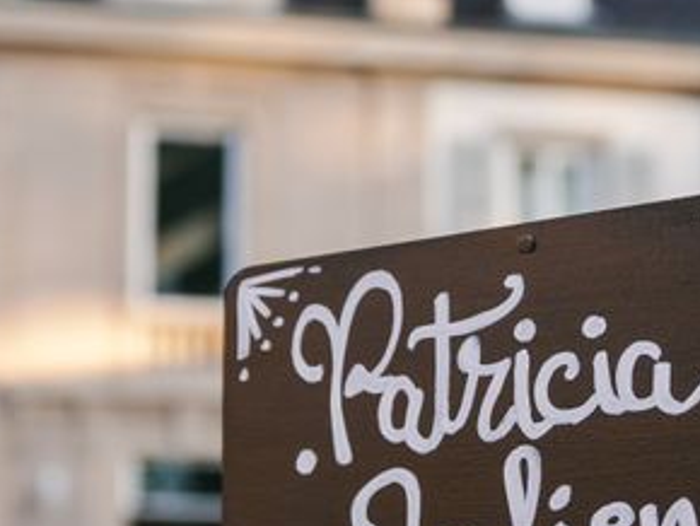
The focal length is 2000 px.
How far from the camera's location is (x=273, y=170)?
52.1 ft

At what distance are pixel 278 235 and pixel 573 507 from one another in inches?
516

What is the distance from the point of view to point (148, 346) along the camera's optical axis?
15.4 meters

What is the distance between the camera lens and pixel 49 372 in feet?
49.8

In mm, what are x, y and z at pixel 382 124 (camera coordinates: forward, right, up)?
(16107, 260, 1112)

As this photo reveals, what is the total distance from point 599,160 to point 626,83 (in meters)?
0.67

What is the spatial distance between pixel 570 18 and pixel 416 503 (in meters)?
14.6

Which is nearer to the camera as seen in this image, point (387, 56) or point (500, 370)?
point (500, 370)

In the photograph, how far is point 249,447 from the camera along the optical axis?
10.0 ft

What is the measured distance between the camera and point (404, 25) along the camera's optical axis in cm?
1604

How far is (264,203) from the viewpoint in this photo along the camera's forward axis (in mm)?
15813

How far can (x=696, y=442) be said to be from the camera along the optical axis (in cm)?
257

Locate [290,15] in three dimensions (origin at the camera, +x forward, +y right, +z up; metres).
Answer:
(15.90, -0.47, 1.96)

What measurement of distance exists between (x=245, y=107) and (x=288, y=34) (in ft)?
2.19

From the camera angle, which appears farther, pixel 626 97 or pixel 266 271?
pixel 626 97

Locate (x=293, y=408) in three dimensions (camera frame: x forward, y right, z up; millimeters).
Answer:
(3030, -86, -222)

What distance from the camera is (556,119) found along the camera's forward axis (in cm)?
1653

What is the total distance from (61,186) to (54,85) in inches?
31.9

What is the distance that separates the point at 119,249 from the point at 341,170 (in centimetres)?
190

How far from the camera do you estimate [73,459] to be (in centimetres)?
1509
